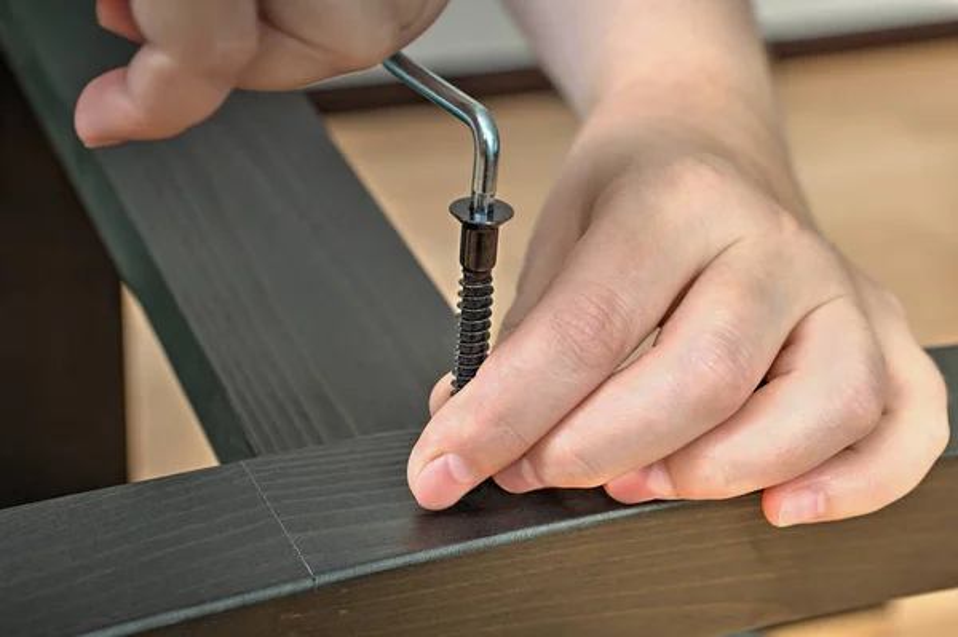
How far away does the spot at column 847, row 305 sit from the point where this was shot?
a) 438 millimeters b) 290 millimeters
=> a) 438 millimeters
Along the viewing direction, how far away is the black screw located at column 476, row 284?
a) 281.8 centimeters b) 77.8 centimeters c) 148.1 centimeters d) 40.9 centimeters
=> d) 40.9 centimeters
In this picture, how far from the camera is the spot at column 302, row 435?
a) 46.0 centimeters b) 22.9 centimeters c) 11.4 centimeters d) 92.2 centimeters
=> a) 46.0 centimeters
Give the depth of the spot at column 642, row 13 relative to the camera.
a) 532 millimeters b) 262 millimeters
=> a) 532 millimeters
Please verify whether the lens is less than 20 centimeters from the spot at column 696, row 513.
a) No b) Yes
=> a) No
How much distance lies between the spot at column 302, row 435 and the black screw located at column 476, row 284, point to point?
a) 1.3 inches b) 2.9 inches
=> b) 2.9 inches
